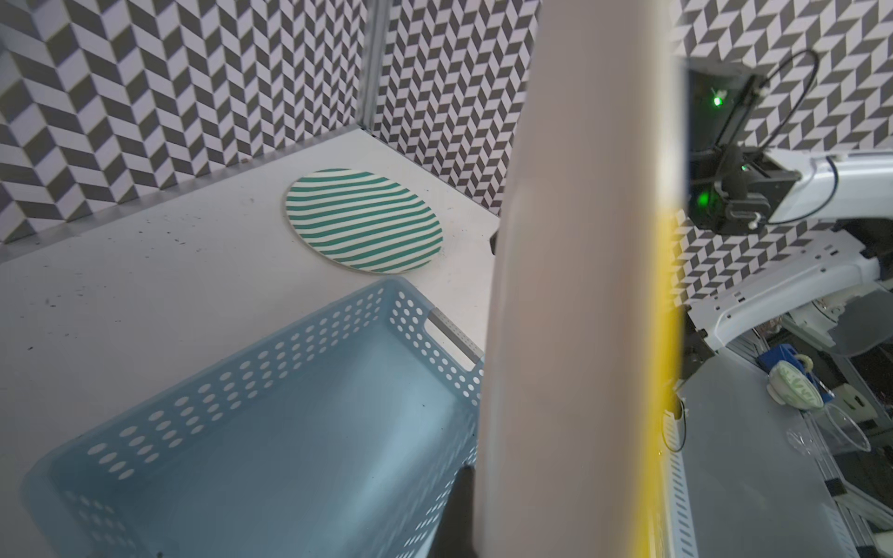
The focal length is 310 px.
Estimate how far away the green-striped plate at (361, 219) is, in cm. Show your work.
Actual size ≈ 26.9 cm
Edges: (286, 195), (441, 246)
Size in the image = √((441 - 286)² + (246 - 195)²) = 163 px
Depth = focal length × actual size / size in the image = 310 × 26.9 / 163 = 51.2 cm
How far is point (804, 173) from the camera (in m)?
0.300
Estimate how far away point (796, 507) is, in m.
0.513
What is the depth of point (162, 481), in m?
0.260
